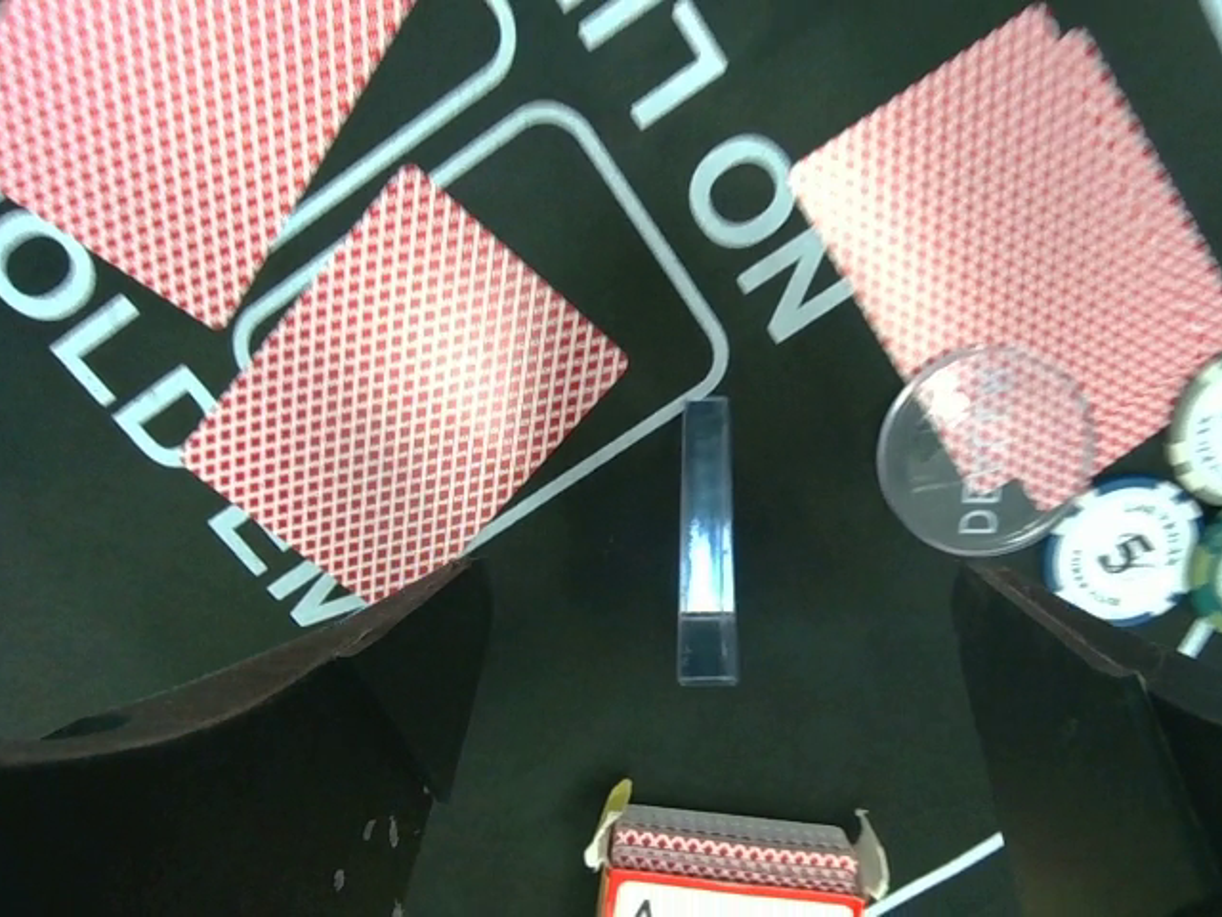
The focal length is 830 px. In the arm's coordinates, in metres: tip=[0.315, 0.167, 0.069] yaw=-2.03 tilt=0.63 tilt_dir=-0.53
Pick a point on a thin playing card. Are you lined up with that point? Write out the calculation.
Thin playing card: at (430, 371)
Spot straight below the gripper: (711, 496)
Offset right in the image: about -0.063 m
Offset up in the image: about 0.030 m
Image right, in the arm's axes = (cos(yaw), sin(yaw)) = (cos(-2.03), sin(-2.03)) = (-0.443, -0.896)
Image up, in the arm's axes = (-sin(yaw), cos(yaw)) = (0.896, -0.443)
Move = offset right * image right + offset up * image up = -0.063 * (-0.443, -0.896) + 0.030 * (0.896, -0.443) = (0.055, 0.043) m
Target = tip + move = (0.315, 0.167) + (0.055, 0.043) = (0.370, 0.210) m
Distance to move = sqrt(0.055^2 + 0.043^2) = 0.070 m
Lined up (within 0.02 m)? 0.070 >= 0.02, so no
